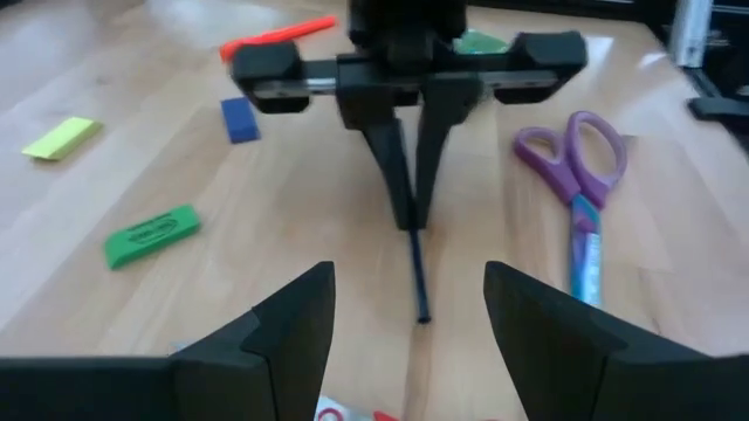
Which way — left or right — should the gripper slide to line up with the yellow eraser near (x=59, y=136)? Answer in JSON. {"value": "left"}
With the blue eraser near (x=240, y=121) as the goal, is the required motion of the yellow eraser near (x=59, y=136) to the left or to the right in the image? Answer in JSON. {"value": "right"}
Please state how far the green eraser near (x=153, y=235) has to travel left/right, up/down and forward/back, in directions relative to the camera, to get to the blue eraser near (x=240, y=121). [cm] A rough figure will do. Use signs: + is right and up and forward. Answer in JSON. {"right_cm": 2, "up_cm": 8, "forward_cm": 7}
